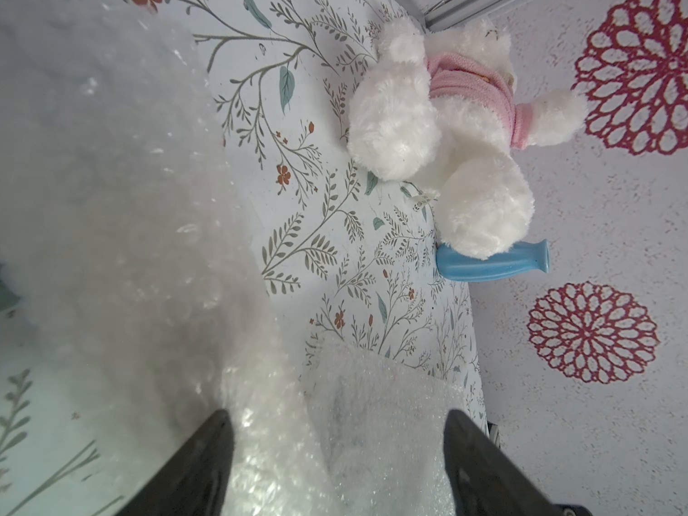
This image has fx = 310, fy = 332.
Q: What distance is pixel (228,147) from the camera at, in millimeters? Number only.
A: 168
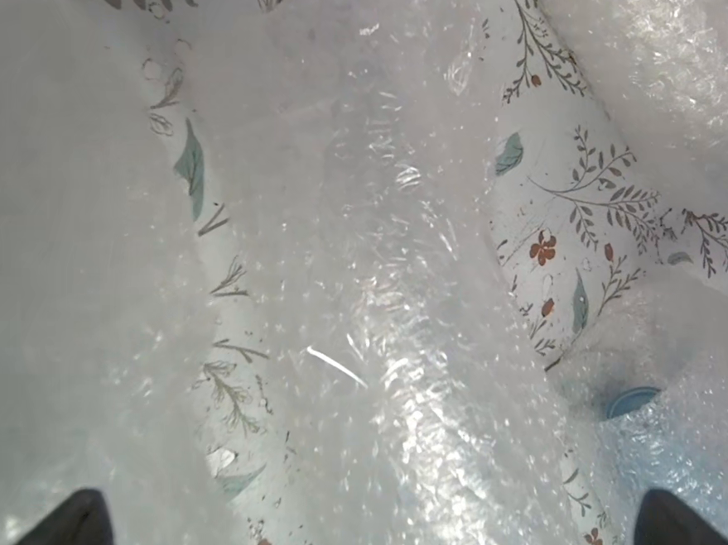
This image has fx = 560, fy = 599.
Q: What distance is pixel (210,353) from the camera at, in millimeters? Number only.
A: 208
